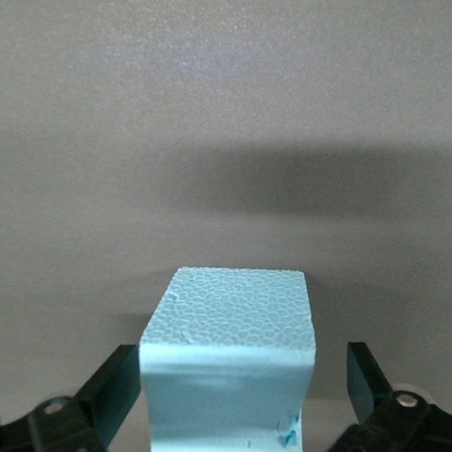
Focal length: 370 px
the blue block near x=228, y=343 from gripper fingertips: 59 millimetres.
